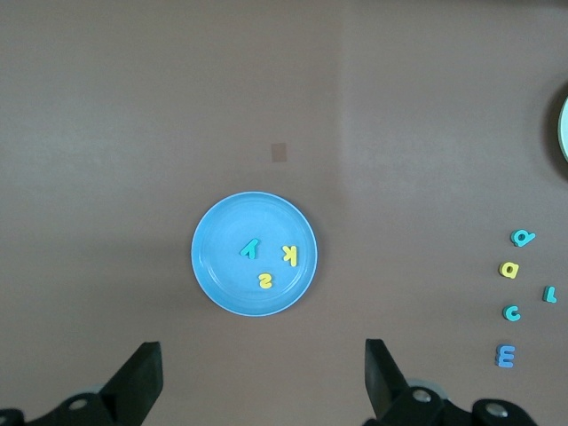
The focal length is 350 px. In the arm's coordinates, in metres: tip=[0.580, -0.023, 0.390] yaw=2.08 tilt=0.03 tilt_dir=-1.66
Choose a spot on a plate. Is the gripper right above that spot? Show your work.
Plate: pixel (217, 284)
Where the gripper would land: (287, 238)
Offset right in the picture ≈ -0.114 m
Offset up in the picture ≈ -0.074 m
Picture right, in the arm's axes = (cos(yaw), sin(yaw)) = (cos(2.08), sin(2.08)) = (-0.487, 0.873)
Picture up, in the arm's axes = (-sin(yaw), cos(yaw)) = (-0.873, -0.487)
Move = offset right · picture right + offset up · picture up = -0.114 · (-0.487, 0.873) + (-0.074) · (-0.873, -0.487) = (0.120, -0.063) m
Goal = tip + move = (0.580, -0.023) + (0.120, -0.063) = (0.700, -0.086) m
Distance to move = √(0.120² + (-0.063)²) = 0.136 m
Lined up (within 0.02 m)? 0.136 ≥ 0.02, so no
